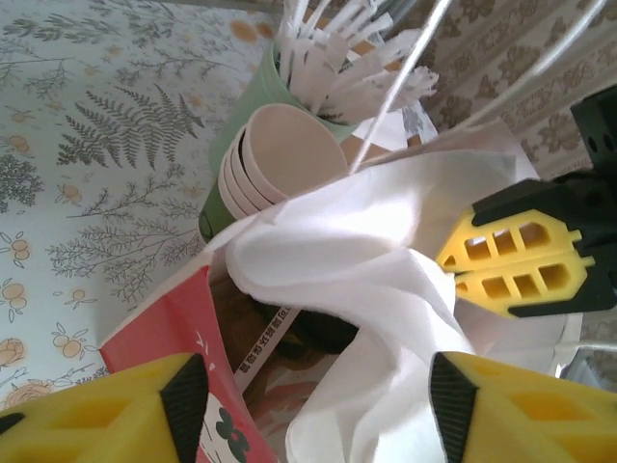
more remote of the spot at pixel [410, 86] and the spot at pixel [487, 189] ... spot at pixel [410, 86]
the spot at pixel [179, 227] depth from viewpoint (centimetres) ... 38
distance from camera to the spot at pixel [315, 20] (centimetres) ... 33
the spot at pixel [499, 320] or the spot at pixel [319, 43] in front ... spot at pixel [499, 320]
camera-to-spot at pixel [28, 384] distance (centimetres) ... 27
